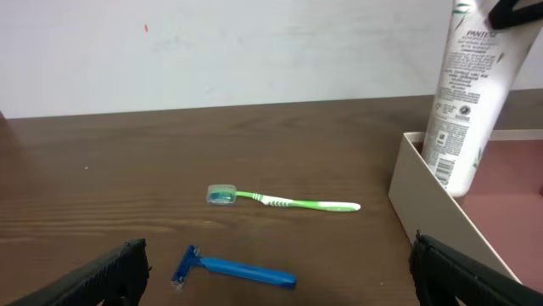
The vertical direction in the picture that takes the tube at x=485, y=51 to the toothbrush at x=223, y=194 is down.
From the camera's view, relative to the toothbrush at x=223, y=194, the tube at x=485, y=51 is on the right.
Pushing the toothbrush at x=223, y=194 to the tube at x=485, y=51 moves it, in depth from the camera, closer
